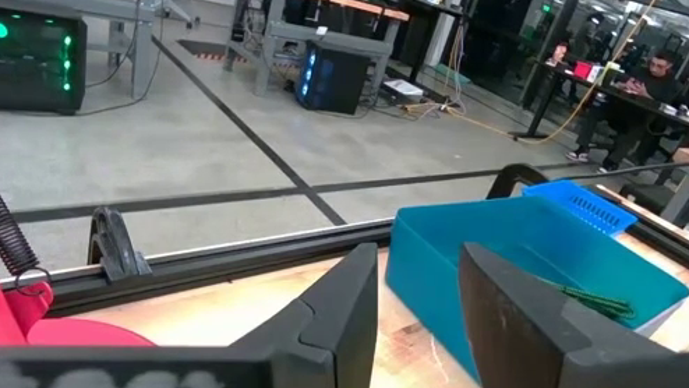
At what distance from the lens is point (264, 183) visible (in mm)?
2208

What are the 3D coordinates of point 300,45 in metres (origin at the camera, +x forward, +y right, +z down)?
(3.505, -0.331, -1.148)

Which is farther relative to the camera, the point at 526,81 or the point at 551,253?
the point at 526,81

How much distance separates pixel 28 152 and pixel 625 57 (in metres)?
4.141

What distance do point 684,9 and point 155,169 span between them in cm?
415.6

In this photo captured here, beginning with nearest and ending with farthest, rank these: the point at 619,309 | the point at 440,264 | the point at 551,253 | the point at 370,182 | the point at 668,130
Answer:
the point at 440,264 < the point at 619,309 < the point at 551,253 < the point at 370,182 < the point at 668,130

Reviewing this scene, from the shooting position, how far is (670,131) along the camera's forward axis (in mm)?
3286

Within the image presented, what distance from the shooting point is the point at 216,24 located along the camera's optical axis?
465.0 cm

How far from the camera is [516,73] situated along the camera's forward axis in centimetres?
456.0

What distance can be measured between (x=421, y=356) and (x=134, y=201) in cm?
172.1

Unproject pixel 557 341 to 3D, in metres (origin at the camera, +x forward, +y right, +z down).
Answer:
(0.060, 0.029, 0.020)

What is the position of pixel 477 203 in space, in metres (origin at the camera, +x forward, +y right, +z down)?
(0.451, 0.136, 0.009)

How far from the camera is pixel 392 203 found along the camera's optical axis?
236.1cm

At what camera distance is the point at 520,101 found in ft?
14.945

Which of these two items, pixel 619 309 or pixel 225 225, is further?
pixel 225 225

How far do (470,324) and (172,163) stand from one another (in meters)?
2.218

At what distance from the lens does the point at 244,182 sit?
217.2cm

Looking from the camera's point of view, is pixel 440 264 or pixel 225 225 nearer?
pixel 440 264

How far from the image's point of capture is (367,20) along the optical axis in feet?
11.531

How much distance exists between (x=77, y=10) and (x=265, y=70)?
3.937 ft

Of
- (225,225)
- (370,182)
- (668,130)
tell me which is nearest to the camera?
(225,225)

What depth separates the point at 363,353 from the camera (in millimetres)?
76

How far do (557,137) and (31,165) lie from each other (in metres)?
4.120
